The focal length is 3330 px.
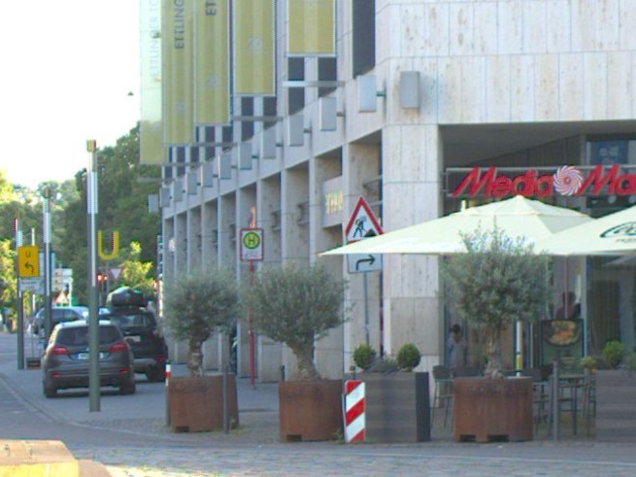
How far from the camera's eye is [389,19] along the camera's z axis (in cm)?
5427

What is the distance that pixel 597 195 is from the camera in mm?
49471

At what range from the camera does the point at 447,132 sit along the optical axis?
50013 mm

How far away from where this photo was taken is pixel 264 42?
65392 mm

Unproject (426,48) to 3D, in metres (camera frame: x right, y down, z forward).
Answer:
(1.62, -2.83, 50.10)

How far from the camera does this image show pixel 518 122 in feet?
165

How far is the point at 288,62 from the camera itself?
6542 cm

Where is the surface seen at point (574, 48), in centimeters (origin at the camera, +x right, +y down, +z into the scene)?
(379, -280, 4955)

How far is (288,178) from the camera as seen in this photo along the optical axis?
69501mm

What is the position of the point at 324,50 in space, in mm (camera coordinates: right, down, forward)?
(106, -3110, 55440)

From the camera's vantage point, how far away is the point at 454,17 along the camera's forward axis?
164 feet

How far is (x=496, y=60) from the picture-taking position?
4990 centimetres
